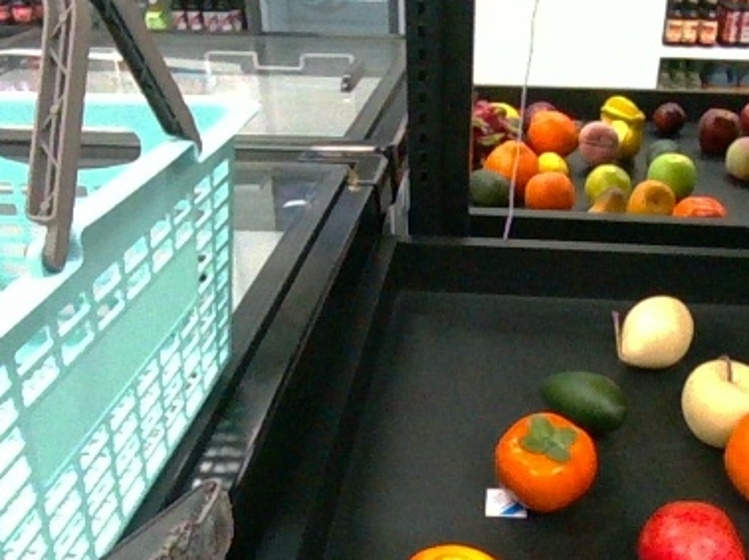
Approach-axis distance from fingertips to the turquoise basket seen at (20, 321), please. around 17.0 centimeters
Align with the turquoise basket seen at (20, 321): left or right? left
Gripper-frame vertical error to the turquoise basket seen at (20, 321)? down: 6.1 centimeters
